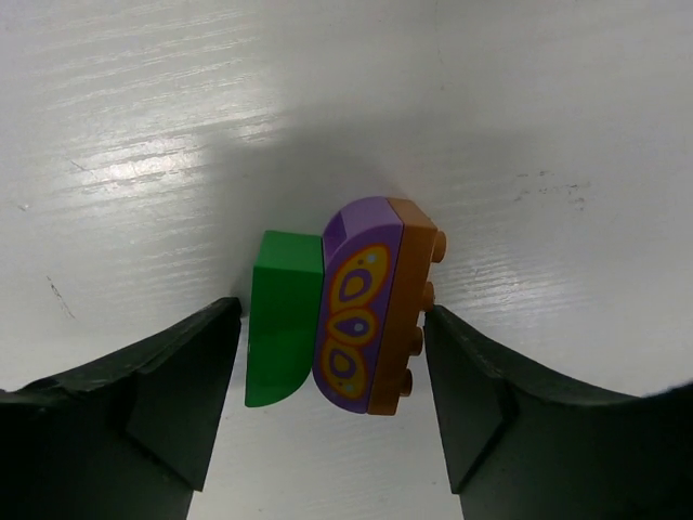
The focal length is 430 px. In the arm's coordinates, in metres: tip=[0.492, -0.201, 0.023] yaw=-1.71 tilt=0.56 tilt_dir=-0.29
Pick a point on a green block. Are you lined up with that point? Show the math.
Green block: pixel (287, 271)
Where the gripper would land: (329, 311)
Gap right in the image ≈ -0.013 m
Gap up in the image ≈ 0.025 m
Image right, in the arm's axes = (cos(yaw), sin(yaw)) = (cos(-1.71), sin(-1.71)) = (-0.139, -0.990)
Image up, in the arm's axes = (-sin(yaw), cos(yaw)) = (0.990, -0.139)
Move = gap right × image right + gap up × image up = -0.013 × (-0.139, -0.990) + 0.025 × (0.990, -0.139) = (0.027, 0.009) m
Target = tip + move = (0.492, -0.201) + (0.027, 0.009) = (0.519, -0.192) m
Distance to move = √(0.027² + 0.009²) = 0.028 m
Lined up (within 0.02 m)? 0.028 ≥ 0.02, so no
